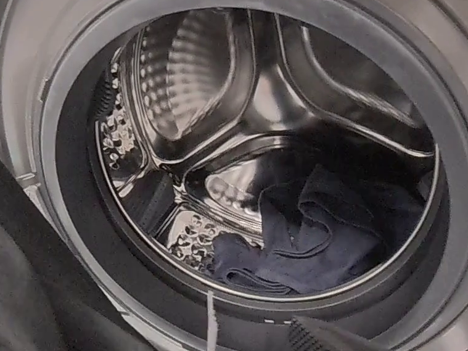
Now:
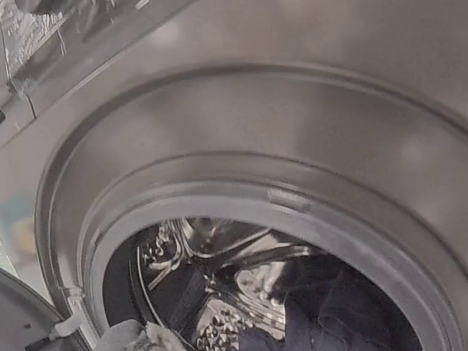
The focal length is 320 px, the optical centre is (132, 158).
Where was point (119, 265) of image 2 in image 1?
[75, 142]
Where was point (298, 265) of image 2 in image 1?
[270, 166]
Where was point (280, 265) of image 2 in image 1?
[251, 167]
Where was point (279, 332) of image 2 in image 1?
[254, 237]
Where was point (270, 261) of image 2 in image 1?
[240, 160]
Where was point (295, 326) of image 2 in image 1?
[271, 225]
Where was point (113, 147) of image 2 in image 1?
out of view
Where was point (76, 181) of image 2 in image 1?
[18, 26]
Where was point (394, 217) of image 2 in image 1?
out of view
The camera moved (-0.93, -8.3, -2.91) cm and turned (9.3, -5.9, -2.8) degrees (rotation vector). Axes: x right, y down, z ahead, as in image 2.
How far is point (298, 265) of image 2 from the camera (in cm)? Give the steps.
In image 1: (270, 166)
Lens distortion: too large to triangulate
Depth by eye ~ 48.2 cm
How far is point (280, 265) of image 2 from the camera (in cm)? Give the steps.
In image 1: (251, 167)
Lens distortion: too large to triangulate
Depth by eye ~ 50.3 cm
